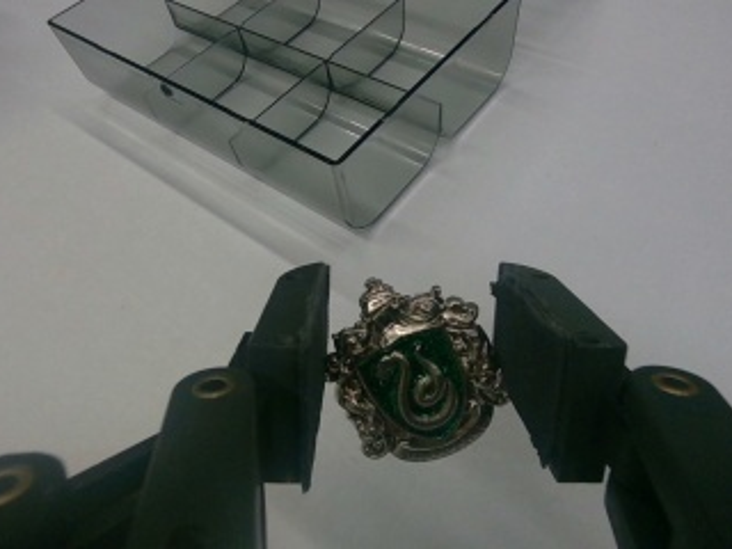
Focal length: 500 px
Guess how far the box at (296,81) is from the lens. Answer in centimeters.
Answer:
24.1 centimeters.
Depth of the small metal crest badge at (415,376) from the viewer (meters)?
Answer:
0.092 meters.
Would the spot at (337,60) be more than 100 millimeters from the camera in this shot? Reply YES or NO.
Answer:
YES.
